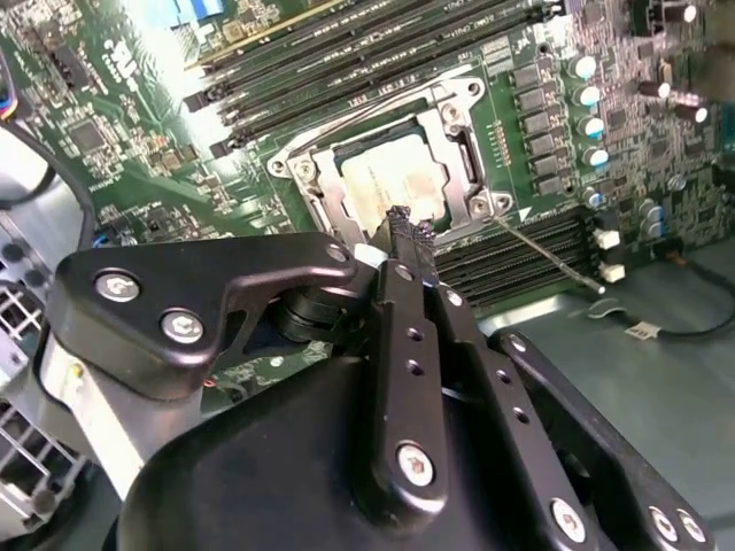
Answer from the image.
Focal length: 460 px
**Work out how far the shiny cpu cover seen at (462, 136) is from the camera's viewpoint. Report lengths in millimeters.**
205

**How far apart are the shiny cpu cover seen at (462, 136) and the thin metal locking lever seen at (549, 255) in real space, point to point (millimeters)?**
79

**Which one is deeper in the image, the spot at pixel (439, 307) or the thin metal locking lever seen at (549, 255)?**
thin metal locking lever seen at (549, 255)

